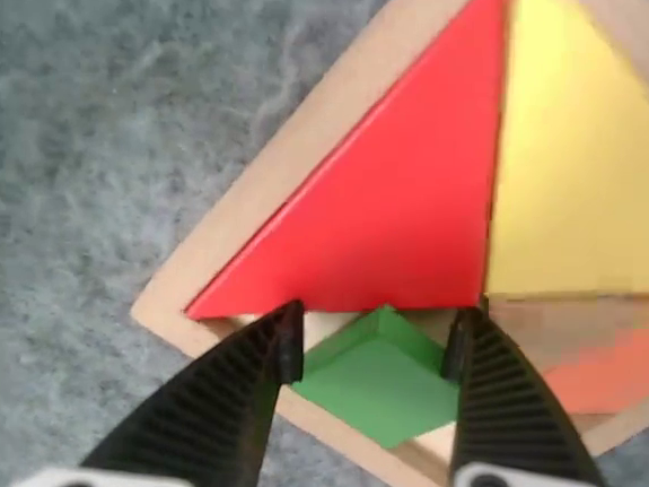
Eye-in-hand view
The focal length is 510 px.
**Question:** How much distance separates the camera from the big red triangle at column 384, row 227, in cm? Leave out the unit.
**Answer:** 11.4

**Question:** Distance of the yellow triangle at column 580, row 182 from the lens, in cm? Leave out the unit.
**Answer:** 10.6

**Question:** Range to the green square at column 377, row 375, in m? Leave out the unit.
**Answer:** 0.123

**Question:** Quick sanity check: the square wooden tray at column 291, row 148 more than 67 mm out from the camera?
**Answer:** Yep

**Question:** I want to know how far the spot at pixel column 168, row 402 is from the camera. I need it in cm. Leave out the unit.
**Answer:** 9.0

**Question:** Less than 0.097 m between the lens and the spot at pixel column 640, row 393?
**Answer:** Nope

